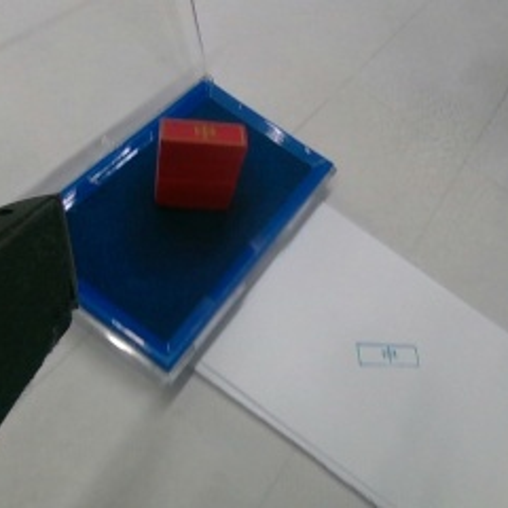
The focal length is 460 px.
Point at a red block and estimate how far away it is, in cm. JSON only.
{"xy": [200, 161], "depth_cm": 17.5}
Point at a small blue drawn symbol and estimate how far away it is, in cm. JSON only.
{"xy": [388, 354], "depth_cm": 20.6}
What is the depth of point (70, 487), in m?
0.154
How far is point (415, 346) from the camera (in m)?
0.212
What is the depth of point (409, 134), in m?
0.288
